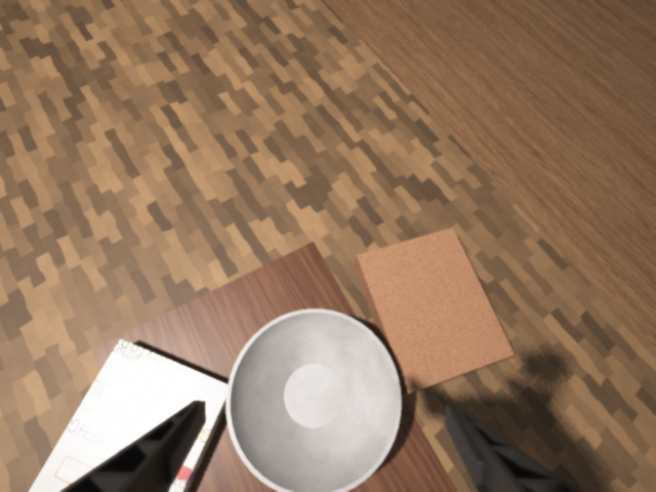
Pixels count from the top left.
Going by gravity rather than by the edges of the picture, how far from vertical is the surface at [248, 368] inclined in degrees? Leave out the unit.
35
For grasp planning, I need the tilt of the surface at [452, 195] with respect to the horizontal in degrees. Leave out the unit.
0
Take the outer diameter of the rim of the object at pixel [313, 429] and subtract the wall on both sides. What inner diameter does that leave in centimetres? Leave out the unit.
19.3
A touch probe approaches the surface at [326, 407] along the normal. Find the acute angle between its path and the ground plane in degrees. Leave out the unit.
90
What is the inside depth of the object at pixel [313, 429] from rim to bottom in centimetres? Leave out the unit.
6.8
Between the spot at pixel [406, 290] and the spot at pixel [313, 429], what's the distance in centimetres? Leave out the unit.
21.9
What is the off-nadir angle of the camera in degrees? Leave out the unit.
22
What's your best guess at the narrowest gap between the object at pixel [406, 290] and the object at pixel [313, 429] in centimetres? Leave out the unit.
2.2
